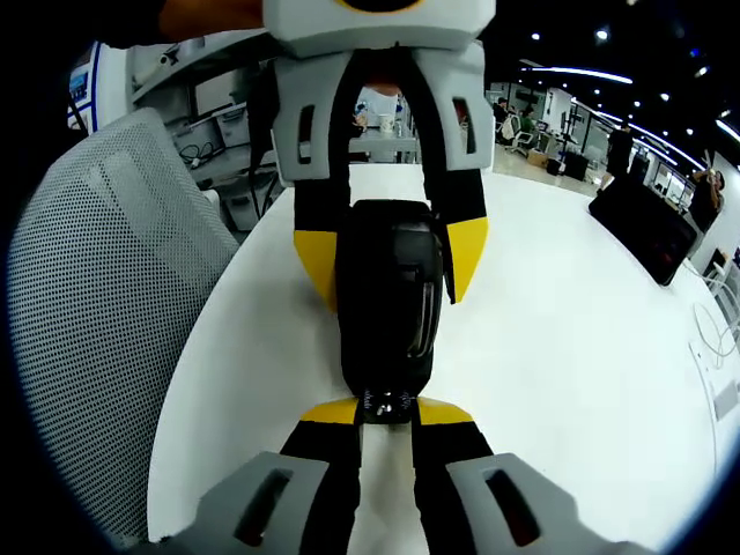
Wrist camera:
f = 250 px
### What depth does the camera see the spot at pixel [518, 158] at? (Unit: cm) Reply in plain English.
It's 339.5 cm away.

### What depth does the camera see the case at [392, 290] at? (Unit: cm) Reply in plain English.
Somewhere near 9.5 cm.

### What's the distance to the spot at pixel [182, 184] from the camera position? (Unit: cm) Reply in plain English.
Estimated at 17.1 cm.

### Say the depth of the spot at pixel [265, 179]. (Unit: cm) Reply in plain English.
It's 117.7 cm away.

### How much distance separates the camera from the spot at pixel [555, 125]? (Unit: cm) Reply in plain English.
The spot at pixel [555, 125] sits about 314.5 cm away.

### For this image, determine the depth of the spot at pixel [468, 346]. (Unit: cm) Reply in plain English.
It's about 15.2 cm away.

